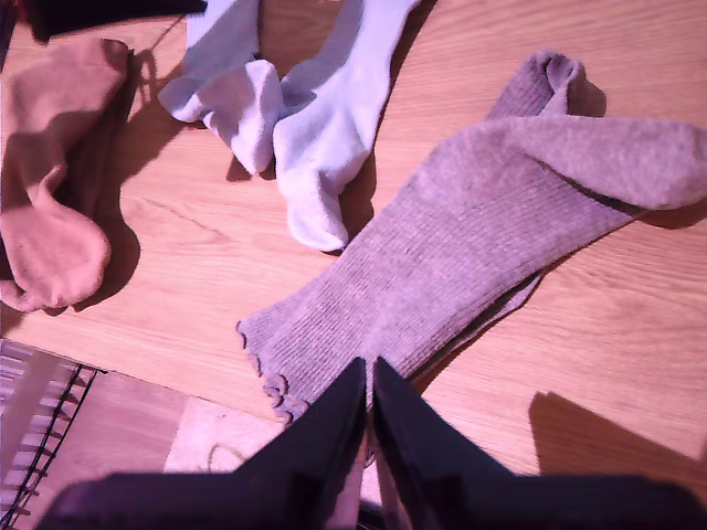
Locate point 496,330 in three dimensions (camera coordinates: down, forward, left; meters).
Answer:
(0.030, 0.237, -0.064)

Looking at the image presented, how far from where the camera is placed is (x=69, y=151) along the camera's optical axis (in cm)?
38.8

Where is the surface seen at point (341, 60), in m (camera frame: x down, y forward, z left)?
(-0.141, 0.341, 0.013)

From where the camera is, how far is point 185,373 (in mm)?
289

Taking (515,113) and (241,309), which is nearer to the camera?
(515,113)

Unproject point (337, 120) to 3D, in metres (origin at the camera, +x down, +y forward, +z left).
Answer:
(-0.091, 0.309, 0.015)

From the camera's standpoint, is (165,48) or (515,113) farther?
(165,48)

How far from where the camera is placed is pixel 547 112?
0.24 meters

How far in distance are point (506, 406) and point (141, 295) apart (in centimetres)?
23.5

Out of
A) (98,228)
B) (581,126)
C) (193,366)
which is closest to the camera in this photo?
(581,126)

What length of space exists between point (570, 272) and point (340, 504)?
7.23 inches

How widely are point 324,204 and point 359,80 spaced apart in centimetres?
11.8

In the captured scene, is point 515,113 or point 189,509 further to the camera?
point 515,113

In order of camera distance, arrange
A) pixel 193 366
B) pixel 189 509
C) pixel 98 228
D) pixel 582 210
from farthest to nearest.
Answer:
pixel 98 228 > pixel 193 366 > pixel 582 210 > pixel 189 509

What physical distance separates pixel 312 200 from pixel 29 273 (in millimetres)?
207

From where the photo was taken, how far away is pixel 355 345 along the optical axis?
255 millimetres

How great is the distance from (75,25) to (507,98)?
0.23 meters

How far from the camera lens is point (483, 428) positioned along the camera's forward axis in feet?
0.73

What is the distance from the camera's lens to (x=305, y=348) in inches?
10.20

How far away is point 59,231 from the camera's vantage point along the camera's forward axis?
0.33 m

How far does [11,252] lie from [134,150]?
0.12 m

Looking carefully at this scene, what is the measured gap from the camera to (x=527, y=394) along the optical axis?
0.724 feet

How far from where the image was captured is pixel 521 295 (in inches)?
9.28
